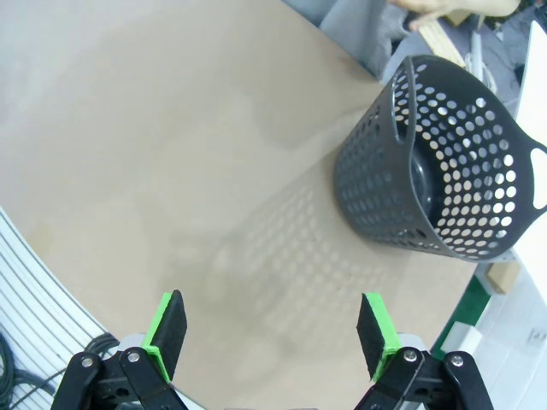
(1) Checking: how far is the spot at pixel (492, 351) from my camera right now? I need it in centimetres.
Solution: Roughly 117.8 cm
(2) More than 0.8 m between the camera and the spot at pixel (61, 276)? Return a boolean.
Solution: False
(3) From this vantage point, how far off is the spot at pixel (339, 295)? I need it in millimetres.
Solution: Roughly 445 mm
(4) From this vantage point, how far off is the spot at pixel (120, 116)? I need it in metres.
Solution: Roughly 0.401 m
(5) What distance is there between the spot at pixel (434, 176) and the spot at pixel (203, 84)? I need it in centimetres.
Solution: Roughly 40.0 cm
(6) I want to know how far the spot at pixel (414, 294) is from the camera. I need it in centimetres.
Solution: Roughly 47.7 cm
